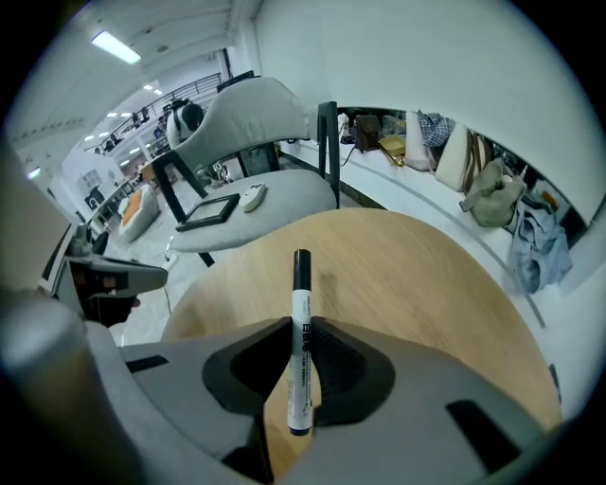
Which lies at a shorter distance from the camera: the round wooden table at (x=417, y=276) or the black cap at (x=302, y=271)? Going with the black cap.
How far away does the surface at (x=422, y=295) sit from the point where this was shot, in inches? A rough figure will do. 5 inches.
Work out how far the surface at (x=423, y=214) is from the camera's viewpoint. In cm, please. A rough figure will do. Roughly 56 centimeters from the viewpoint.
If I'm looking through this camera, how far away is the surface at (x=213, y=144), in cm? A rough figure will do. Looks like 41 centimeters.
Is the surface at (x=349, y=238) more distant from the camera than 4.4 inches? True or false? true
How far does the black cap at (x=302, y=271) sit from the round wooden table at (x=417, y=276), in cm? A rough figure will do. I'd say 15 centimeters.
